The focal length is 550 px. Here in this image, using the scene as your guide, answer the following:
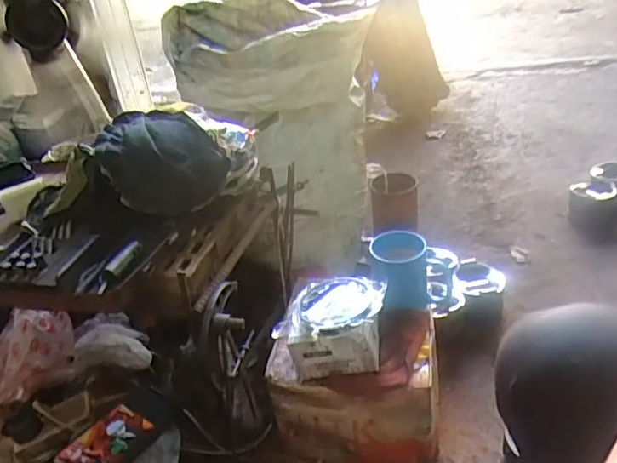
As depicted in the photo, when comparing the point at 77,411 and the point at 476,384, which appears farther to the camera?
the point at 476,384

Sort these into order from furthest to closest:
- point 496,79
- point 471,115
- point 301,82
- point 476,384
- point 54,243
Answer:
point 496,79 → point 471,115 → point 301,82 → point 476,384 → point 54,243

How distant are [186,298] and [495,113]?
4.822 ft

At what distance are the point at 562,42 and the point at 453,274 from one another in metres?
1.667

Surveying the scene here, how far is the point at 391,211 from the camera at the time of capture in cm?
121.1

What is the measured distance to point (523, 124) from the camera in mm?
1687

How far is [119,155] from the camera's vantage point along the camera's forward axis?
2.244 ft

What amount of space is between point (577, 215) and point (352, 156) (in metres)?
0.485

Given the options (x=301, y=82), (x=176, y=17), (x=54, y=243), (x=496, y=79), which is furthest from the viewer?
(x=496, y=79)

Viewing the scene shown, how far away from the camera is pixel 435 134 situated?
1735 mm

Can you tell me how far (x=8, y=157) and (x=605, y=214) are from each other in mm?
1753

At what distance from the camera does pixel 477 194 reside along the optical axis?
1.391 metres

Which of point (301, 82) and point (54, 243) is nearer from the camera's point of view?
point (54, 243)

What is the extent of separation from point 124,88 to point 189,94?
1.062 m

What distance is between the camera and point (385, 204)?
1.179m

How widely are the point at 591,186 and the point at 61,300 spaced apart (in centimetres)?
107.0

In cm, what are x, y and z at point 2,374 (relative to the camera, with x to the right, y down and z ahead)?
(-47.9, 22.5, 85.8)

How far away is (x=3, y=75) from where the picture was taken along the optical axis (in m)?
1.881

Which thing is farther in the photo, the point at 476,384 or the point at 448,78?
the point at 448,78

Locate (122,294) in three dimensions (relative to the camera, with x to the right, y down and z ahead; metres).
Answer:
(-0.204, 0.068, 0.597)

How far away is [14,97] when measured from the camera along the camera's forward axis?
74.74 inches

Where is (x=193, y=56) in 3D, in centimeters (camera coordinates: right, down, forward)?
(-21.7, -33.0, 103.3)

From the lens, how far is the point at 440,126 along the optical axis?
69.98 inches
